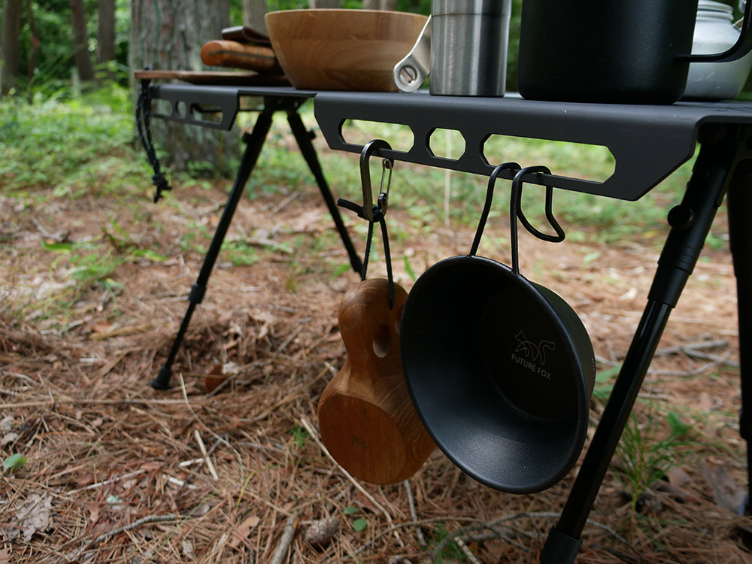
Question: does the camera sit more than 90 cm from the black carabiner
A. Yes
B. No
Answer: B

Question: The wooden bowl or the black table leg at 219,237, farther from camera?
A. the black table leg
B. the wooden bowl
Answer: A

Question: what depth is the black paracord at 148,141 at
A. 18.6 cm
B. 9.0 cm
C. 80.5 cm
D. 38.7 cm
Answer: C

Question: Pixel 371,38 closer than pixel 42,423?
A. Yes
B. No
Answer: A

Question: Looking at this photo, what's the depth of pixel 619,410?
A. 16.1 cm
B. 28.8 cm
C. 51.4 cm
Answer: C

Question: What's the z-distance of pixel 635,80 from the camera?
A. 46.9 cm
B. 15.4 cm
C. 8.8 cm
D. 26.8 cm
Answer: A

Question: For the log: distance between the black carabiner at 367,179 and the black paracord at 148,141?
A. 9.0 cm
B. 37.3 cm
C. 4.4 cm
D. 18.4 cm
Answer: B

